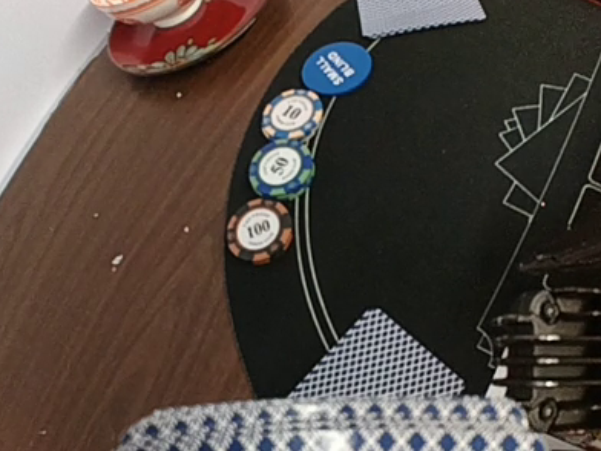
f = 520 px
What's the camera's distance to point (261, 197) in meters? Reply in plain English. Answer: Point (261, 197) sits about 0.316 metres away.
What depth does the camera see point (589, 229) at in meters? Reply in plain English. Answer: 0.178 metres from the camera.
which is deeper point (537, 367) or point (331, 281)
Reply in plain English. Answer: Point (331, 281) is the more distant one.
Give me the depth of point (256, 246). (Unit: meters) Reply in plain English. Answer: I'd say 0.295 metres.
